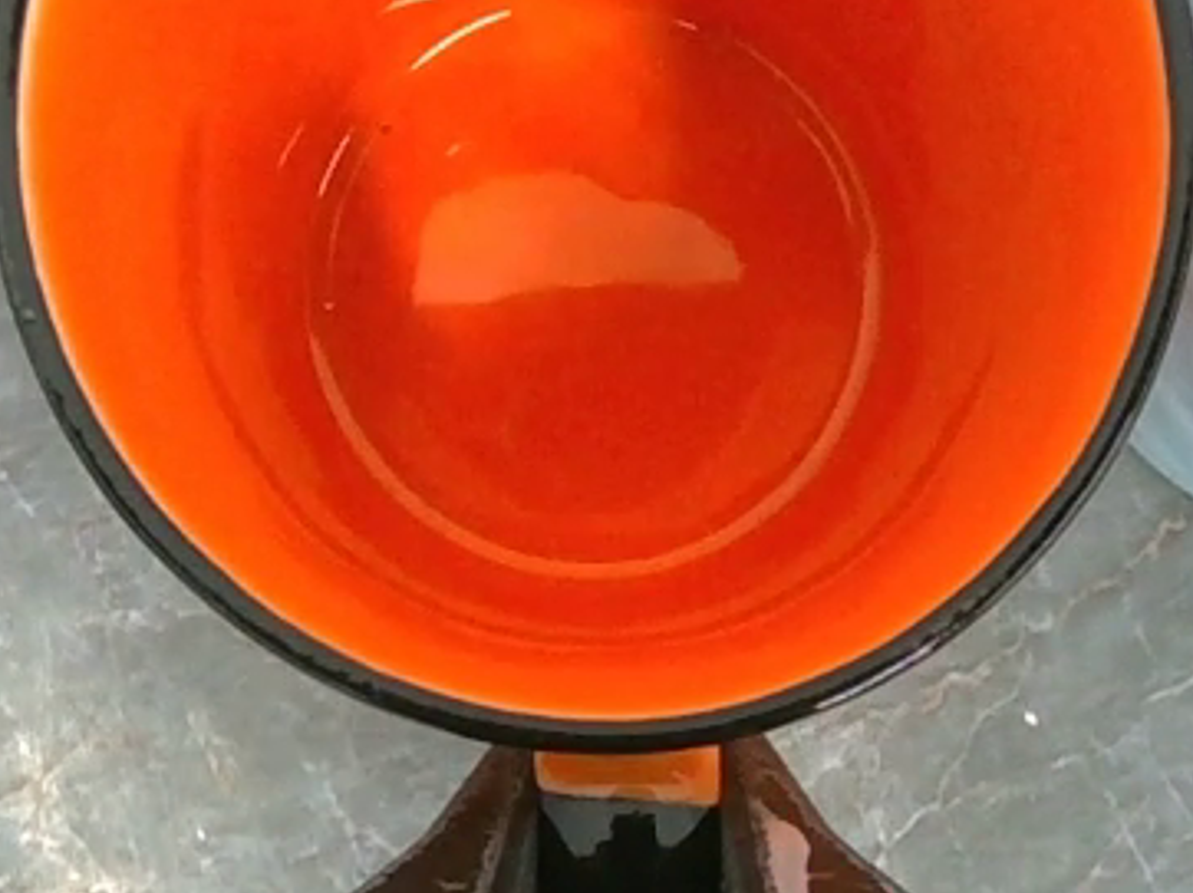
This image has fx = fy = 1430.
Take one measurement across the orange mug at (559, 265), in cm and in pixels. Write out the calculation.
Real size ≈ 8.1 cm
Edges: (4, 265), (1181, 265)
Size in pixels = 1181 − 4 = 1177 px
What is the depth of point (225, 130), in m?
0.121
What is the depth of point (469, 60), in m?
0.148
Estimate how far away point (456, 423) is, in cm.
15.4
